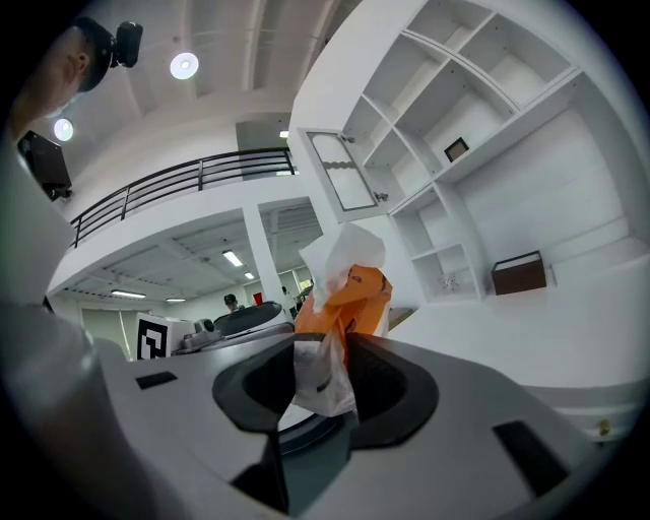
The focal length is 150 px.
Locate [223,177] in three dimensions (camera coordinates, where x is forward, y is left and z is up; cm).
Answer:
(211.6, 171.8, 136.1)

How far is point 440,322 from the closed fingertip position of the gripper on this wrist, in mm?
606

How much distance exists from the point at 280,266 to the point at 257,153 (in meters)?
3.60

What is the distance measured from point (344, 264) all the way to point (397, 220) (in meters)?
0.75

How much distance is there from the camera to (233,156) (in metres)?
2.24

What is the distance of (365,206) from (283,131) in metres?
3.44

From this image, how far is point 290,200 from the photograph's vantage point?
7.100ft

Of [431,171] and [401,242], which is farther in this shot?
[401,242]

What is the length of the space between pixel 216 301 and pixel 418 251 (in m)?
6.06

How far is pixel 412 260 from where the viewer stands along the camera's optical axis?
0.69m

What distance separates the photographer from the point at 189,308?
4215mm

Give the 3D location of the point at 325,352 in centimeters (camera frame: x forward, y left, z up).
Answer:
(9.0, 0.1, -6.1)

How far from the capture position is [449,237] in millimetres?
689

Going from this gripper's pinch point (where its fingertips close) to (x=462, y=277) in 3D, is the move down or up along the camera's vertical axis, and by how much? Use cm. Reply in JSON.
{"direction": "down", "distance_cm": 4.8}

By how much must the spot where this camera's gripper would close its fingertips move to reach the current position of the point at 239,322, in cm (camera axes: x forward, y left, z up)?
(71.9, 52.7, -33.9)

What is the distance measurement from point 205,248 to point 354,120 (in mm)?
3487

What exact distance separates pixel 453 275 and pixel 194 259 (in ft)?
13.94

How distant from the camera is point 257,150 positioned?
2.39 m

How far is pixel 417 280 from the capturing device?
683mm

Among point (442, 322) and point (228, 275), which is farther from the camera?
point (228, 275)

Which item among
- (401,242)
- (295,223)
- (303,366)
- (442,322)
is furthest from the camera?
(295,223)

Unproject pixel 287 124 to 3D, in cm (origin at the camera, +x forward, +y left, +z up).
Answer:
(272.1, 85.9, 298.2)

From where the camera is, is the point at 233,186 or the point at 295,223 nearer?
the point at 233,186

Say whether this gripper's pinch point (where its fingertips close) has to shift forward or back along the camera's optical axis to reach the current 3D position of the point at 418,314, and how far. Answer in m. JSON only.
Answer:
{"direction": "forward", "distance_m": 0.531}

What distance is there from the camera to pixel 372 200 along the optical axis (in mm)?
729

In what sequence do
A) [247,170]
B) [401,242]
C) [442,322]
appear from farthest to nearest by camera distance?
1. [247,170]
2. [401,242]
3. [442,322]

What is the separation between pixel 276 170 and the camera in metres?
2.42
